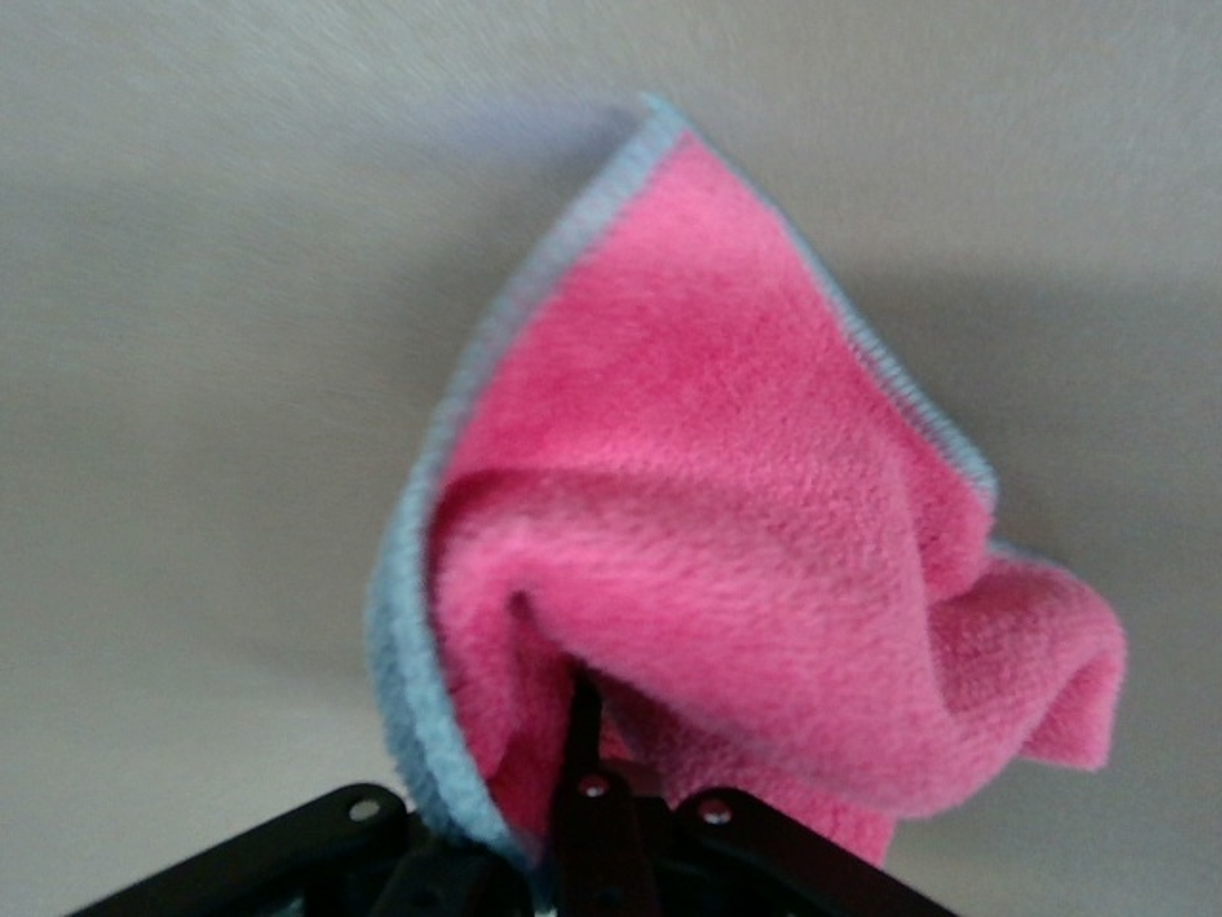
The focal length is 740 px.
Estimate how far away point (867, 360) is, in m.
0.146
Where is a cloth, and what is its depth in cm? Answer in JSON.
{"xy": [764, 554], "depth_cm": 12.9}
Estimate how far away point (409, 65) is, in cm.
13.6
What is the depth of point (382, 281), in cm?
15.1
